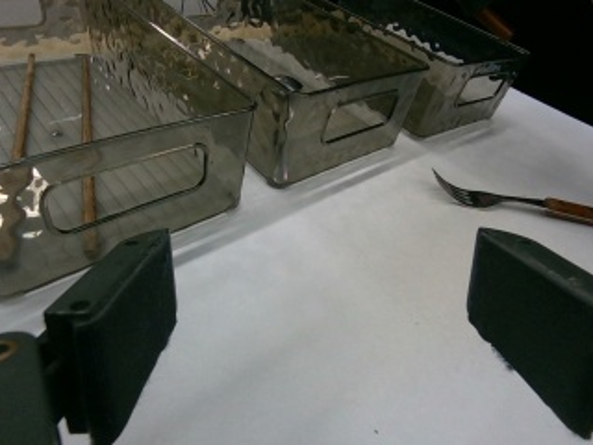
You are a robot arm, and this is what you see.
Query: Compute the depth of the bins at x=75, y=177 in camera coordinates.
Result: 17.6 centimetres.
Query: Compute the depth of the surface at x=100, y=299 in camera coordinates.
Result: 6.7 centimetres.
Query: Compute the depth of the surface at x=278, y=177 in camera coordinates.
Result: 29.2 centimetres.
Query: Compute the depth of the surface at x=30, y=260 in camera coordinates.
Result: 18.5 centimetres.
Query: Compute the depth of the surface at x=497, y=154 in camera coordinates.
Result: 41.3 centimetres.
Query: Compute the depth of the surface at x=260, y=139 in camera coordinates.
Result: 28.8 centimetres.
